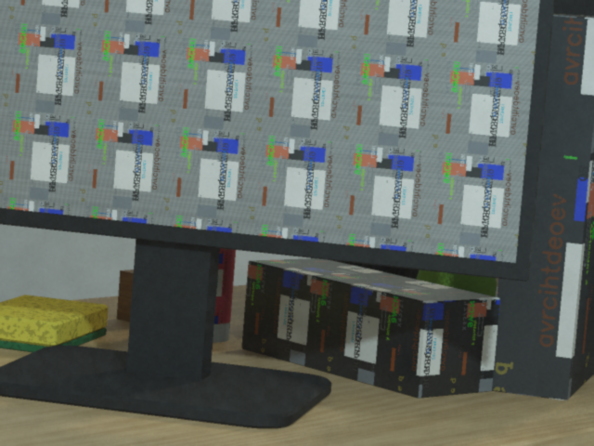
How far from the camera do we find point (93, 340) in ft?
5.627

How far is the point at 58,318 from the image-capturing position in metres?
1.657

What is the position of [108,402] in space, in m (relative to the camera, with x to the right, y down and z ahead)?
(-0.126, 0.120, 1.450)

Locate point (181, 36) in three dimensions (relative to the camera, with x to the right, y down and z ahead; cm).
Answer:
(-8.0, -12.8, 149.9)

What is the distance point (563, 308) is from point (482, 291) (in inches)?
12.26

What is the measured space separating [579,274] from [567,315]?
0.032 m

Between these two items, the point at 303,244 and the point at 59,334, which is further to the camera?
the point at 59,334

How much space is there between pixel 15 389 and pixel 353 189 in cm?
26.5

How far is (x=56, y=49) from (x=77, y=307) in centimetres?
27.1

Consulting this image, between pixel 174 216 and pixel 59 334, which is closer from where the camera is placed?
pixel 174 216

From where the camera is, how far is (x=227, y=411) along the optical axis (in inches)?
56.45

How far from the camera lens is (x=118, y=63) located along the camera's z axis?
1.511 metres

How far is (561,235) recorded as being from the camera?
5.280 ft

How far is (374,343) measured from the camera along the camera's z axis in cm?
161.5

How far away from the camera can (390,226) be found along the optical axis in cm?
147.9

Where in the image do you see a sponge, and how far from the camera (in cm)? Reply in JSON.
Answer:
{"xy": [49, 322], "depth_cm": 163.6}

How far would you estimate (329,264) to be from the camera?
1.738 m
